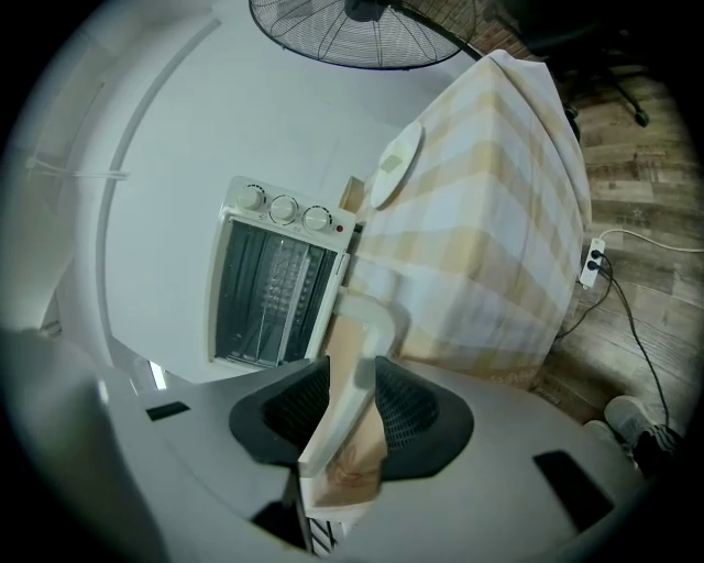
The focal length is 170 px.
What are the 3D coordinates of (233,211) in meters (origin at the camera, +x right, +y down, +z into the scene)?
(-0.208, -0.116, 0.245)

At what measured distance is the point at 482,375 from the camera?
0.101 meters

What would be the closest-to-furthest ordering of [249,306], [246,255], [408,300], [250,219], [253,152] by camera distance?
[408,300] → [250,219] → [246,255] → [249,306] → [253,152]

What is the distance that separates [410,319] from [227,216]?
32.5 centimetres

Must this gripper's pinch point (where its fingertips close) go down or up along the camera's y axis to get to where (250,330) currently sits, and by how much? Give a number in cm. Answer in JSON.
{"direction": "down", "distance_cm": 10.1}

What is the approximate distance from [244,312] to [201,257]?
37.4 centimetres

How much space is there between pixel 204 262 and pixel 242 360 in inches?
18.96

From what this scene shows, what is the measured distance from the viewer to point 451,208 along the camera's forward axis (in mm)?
100

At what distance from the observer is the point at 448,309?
8.5 centimetres

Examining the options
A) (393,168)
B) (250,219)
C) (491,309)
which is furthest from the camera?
(250,219)

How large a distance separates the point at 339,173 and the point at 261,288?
51.5 centimetres

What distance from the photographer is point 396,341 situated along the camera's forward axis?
116 millimetres

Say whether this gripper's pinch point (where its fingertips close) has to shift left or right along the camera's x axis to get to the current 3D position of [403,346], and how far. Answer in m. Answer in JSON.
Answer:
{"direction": "right", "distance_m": 0.042}

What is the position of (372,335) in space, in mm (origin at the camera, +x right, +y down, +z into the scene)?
(13, 37, 102)

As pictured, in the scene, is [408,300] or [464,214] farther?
[408,300]

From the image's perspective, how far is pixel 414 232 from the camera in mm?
140

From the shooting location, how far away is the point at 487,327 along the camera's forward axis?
0.292 ft

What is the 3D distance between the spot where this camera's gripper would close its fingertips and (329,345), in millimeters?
221

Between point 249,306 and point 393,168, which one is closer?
point 393,168

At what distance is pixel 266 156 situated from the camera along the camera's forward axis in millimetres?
517

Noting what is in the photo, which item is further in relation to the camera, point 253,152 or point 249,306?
point 253,152

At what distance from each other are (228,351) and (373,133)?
0.914 m

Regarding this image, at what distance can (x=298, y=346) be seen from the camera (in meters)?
0.347

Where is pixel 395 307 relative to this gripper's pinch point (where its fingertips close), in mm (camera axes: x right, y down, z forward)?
(43, -28, 29)

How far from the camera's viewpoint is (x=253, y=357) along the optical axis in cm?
34.7

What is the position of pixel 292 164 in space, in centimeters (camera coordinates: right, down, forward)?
(-23.2, -43.6, 54.6)

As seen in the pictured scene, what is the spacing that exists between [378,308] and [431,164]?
0.149 m
